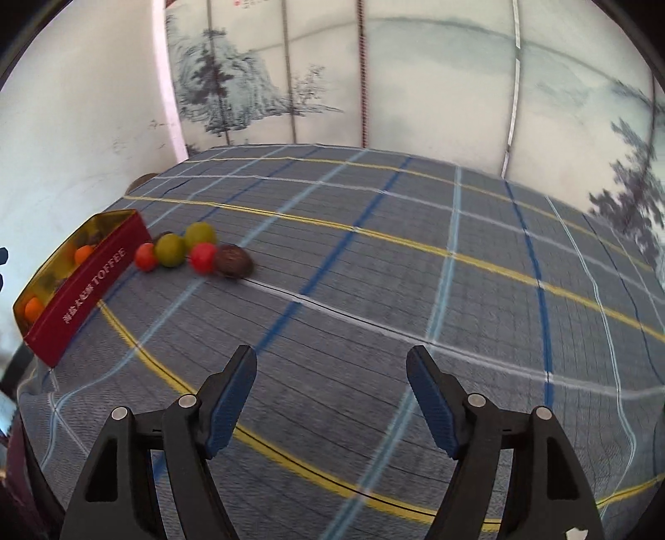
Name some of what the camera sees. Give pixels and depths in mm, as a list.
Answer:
- blue-grey plaid cloth (373, 291): 205 mm
- painted folding screen (373, 83): 650 mm

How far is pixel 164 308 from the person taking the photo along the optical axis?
0.657 feet

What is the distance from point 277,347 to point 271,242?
0.129 metres

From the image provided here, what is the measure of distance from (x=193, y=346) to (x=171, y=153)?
1987mm

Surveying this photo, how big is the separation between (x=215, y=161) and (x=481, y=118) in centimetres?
78.2

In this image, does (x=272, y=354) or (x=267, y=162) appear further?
(x=267, y=162)

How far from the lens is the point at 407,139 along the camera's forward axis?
0.739m

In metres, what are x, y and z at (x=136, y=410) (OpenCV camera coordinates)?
(-0.140, 0.093, 0.127)

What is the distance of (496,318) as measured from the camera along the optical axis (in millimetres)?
174

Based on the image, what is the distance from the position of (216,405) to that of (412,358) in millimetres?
83

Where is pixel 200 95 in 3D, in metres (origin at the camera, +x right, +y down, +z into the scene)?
(-0.803, -1.160, 1.121)

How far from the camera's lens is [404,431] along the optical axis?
4.83 inches

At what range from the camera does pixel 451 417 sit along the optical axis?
0.218 ft

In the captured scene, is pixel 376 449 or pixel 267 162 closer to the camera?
pixel 376 449

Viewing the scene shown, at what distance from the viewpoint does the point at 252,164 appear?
1.591 feet

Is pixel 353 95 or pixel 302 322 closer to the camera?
pixel 302 322

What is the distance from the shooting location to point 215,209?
336 mm

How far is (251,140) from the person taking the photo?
124.3cm
